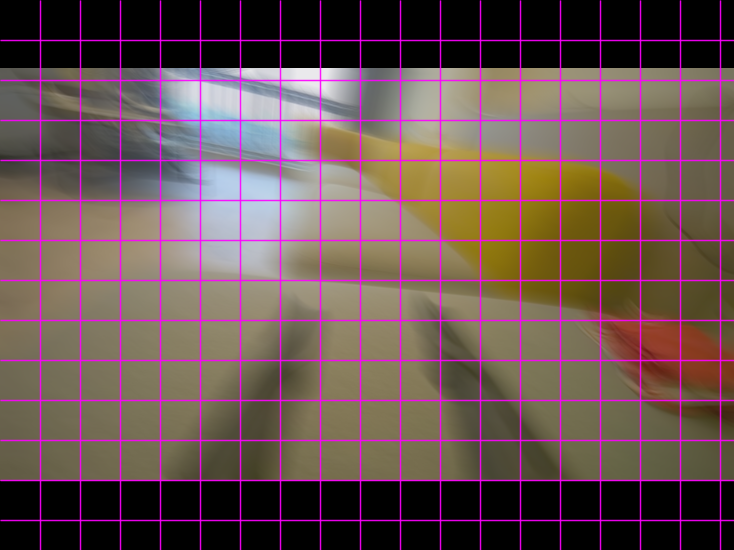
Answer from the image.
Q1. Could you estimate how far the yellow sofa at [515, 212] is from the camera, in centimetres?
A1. 78.9 centimeters.

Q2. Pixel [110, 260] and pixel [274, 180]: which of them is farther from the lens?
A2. Pixel [274, 180].

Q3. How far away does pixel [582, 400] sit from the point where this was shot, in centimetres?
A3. 32.4 centimeters.

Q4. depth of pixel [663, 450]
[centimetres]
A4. 28.9 centimeters.

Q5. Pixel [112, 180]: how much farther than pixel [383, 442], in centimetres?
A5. 164.5 centimeters.

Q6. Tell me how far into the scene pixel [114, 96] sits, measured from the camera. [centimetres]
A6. 201.9 centimeters.

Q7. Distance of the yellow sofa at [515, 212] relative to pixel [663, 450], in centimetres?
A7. 64.3 centimeters.

